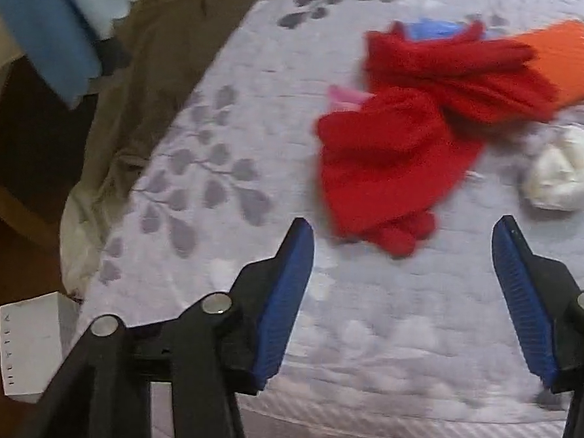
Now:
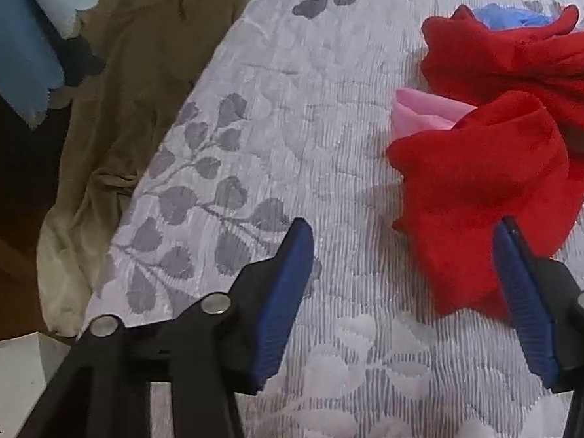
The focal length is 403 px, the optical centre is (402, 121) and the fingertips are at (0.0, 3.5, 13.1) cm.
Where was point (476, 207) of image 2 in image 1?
[366, 166]
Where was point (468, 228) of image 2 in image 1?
[358, 180]
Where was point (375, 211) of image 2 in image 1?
[314, 170]
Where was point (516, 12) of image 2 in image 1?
[441, 26]
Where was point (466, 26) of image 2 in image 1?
[387, 38]
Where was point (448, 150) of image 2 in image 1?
[346, 126]
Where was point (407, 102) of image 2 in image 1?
[336, 94]
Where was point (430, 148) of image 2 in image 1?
[333, 124]
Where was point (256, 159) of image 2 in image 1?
[238, 132]
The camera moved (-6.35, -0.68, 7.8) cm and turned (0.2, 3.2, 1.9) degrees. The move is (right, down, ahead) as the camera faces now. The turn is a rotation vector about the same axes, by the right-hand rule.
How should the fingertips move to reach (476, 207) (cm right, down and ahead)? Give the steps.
Same point in image 1: (366, 166)
Lens distortion: small
With the camera's turn undone = (366, 166) rotated by (-0.2, -3.2, -1.9) degrees = (345, 169)
Parallax in x = 345 - 476 = -131 px
Pixels from centre = 345 - 402 = -57 px
Depth = (focal length · move right - pixels from centre · move ahead) / parallax = (403 · (-6.35) - (-57) · 7.8) / (-131) = (-2559.05 - (-444.6)) / (-131) = -2114.45 / (-131) = 16.1 cm
Right of the camera ≈ 3.1 cm
Down from the camera ≈ 3.6 cm
Offset = (right, down, depth) - fingertips = (3.1, 3.6, 16.1) - (0.0, 3.5, 13.1) = (3.1, 0.1, 3.0) cm
Between the fingers? no
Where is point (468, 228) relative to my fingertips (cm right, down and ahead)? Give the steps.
Same point in image 1: (358, 180)
Lens distortion: small
With the camera's turn undone = (358, 180) rotated by (-0.2, -3.2, -1.9) degrees = (337, 184)
Parallax in x = 337 - 468 = -131 px
Pixels from centre = 337 - 402 = -65 px
Depth = (focal length · move right - pixels from centre · move ahead) / parallax = (403 · (-6.35) - (-65) · 7.8) / (-131) = (-2559.05 - (-507)) / (-131) = -2052.05 / (-131) = 15.7 cm
Right of the camera ≈ 2.7 cm
Down from the camera ≈ 4.3 cm
Offset = (right, down, depth) - fingertips = (2.7, 4.3, 15.7) - (0.0, 3.5, 13.1) = (2.7, 0.8, 2.6) cm
Between the fingers? no
